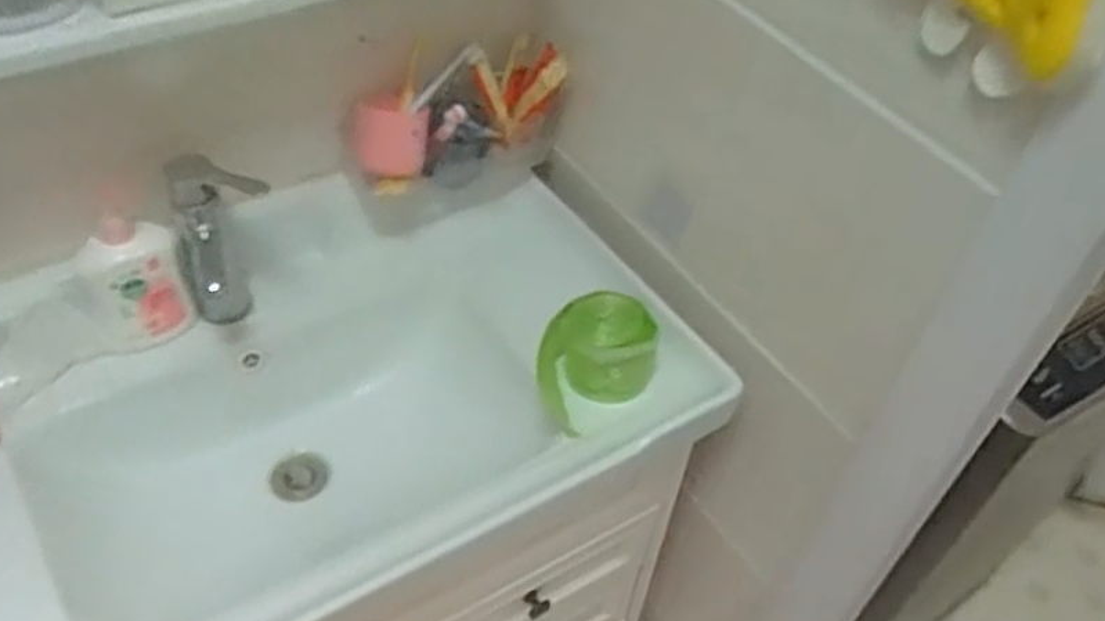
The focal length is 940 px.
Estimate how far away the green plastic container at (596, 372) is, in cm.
94.3
